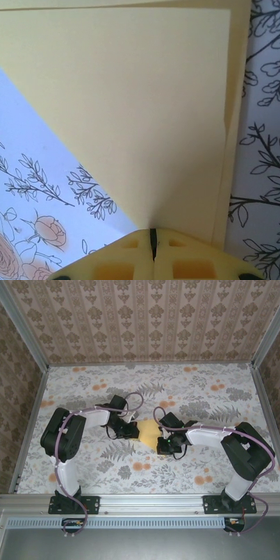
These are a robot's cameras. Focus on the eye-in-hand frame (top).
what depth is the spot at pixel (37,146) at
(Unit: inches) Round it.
4 inches
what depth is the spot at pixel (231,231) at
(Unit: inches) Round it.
3 inches
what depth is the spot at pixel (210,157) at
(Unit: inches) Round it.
3 inches
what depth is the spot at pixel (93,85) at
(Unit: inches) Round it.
3 inches
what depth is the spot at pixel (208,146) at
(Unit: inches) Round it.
3 inches
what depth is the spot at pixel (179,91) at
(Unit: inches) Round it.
3 inches
